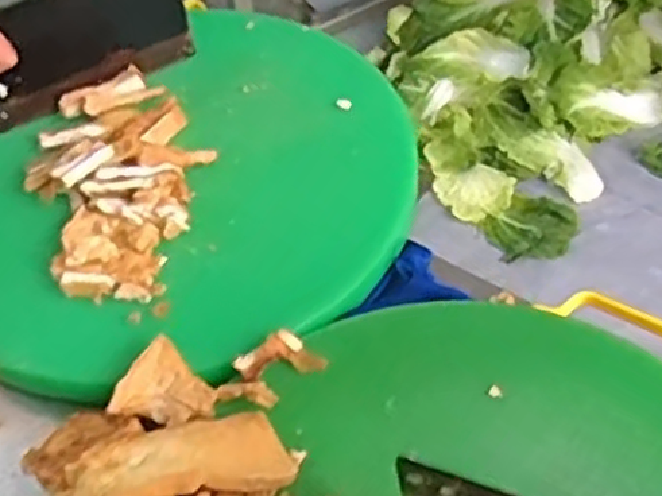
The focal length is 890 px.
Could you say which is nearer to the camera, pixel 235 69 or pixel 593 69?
pixel 235 69

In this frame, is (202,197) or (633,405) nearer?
(633,405)

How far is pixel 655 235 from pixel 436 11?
0.743 meters

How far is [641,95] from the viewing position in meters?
1.975

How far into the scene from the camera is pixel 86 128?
75.2 centimetres

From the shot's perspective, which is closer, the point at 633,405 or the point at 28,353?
the point at 633,405

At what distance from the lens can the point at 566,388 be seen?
57.8 cm

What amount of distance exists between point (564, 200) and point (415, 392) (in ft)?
4.309

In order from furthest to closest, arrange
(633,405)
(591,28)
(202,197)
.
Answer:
(591,28) > (202,197) > (633,405)

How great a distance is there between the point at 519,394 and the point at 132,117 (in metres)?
0.392

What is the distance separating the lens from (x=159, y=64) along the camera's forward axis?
0.814 m

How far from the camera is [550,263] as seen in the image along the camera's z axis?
173.7cm

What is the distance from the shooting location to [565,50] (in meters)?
1.945

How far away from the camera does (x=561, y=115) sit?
1.998 m

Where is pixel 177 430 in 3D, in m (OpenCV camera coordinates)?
(-0.096, 0.115, 0.565)

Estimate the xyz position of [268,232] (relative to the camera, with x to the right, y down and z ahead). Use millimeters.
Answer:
(-47, -11, 697)

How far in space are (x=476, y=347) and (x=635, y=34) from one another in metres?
1.660

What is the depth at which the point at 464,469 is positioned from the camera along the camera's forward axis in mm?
553

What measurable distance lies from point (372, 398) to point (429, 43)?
1584mm

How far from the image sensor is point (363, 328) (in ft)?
2.059

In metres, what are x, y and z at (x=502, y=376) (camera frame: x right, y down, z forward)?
(0.114, 0.086, 0.586)

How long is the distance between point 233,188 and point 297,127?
8.6 cm

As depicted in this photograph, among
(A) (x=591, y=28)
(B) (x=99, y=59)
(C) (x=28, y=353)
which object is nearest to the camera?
(C) (x=28, y=353)
